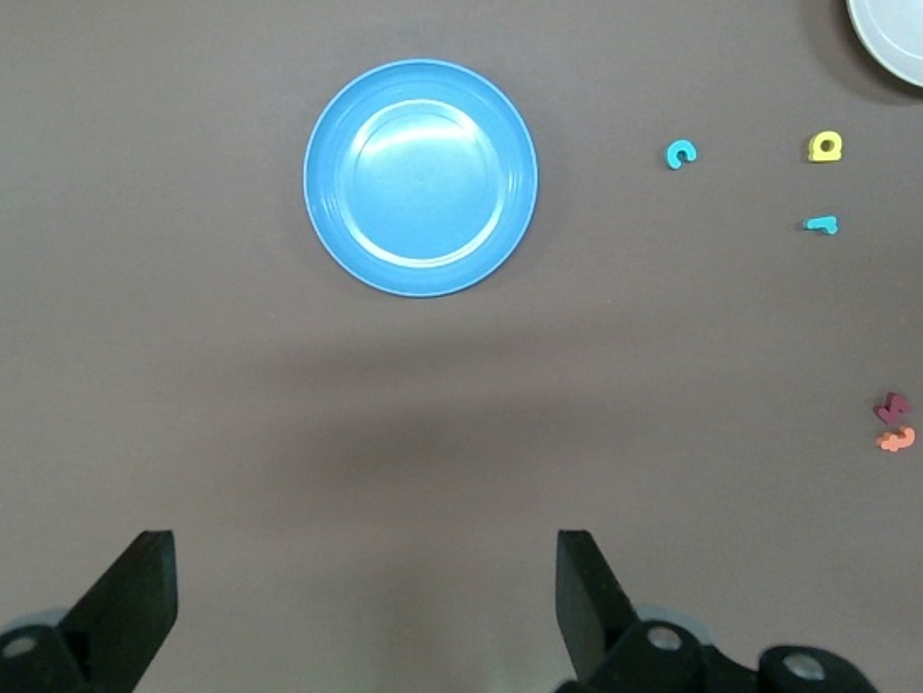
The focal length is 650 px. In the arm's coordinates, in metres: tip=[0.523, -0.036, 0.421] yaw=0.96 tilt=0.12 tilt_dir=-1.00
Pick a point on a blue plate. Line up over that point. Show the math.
Blue plate: pixel (421, 166)
Going straight down, the gripper lands at: (417, 279)
Offset right in the picture ≈ 0.005 m
Offset up in the picture ≈ 0.097 m
Picture right, in the arm's axes = (cos(yaw), sin(yaw)) = (cos(0.96), sin(0.96)) = (0.574, 0.819)
Picture up, in the arm's axes = (-sin(yaw), cos(yaw)) = (-0.819, 0.574)
Move = offset right · picture right + offset up · picture up = 0.005 · (0.574, 0.819) + 0.097 · (-0.819, 0.574) = (-0.077, 0.060) m
Target = tip + move = (0.523, -0.036) + (-0.077, 0.060) = (0.446, 0.024) m
Length of the move = √((-0.077)² + 0.060²) = 0.098 m
Lined up before the move (within 0.02 m)? 0.098 ≥ 0.02, so no
